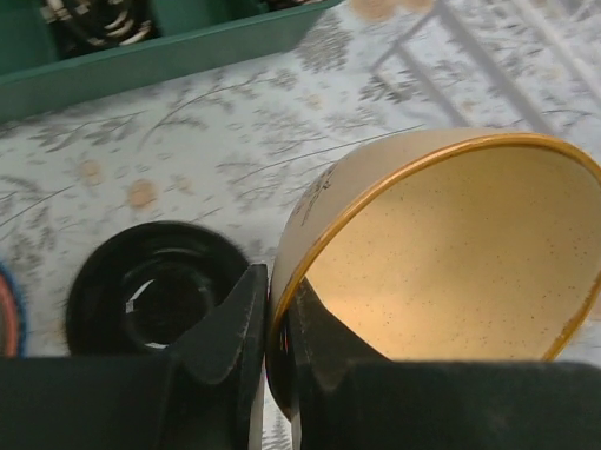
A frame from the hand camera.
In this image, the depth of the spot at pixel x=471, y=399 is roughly 33 millimeters.
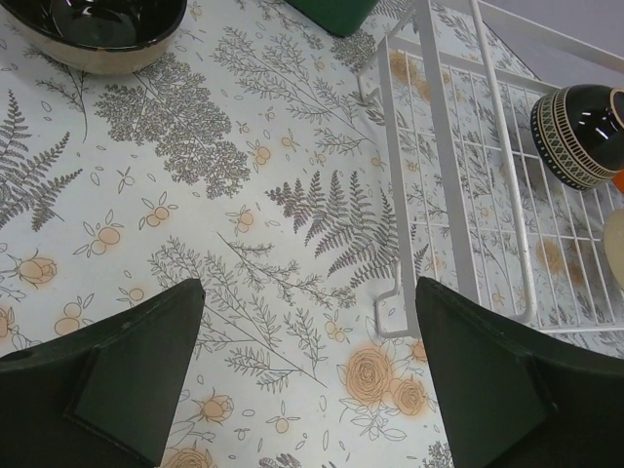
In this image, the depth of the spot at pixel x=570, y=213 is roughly 454 millimeters.
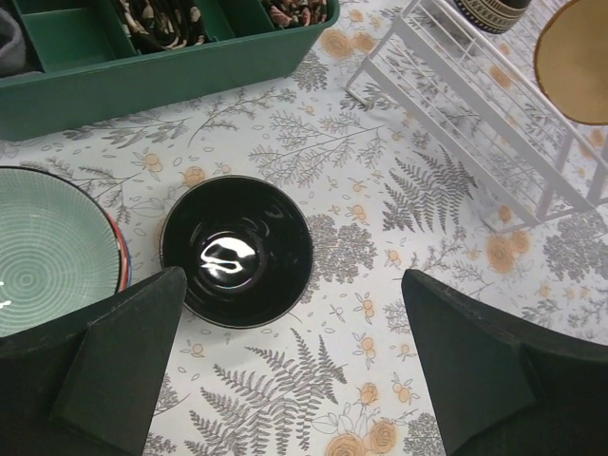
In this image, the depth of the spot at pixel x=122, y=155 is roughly 312 millimeters.
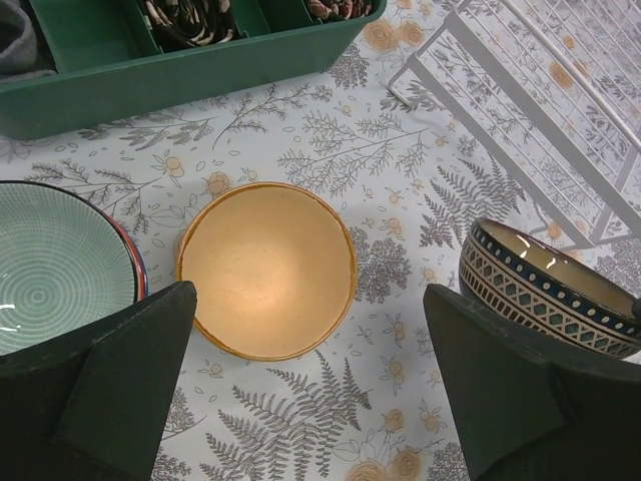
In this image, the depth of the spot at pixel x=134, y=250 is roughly 217 millimeters.
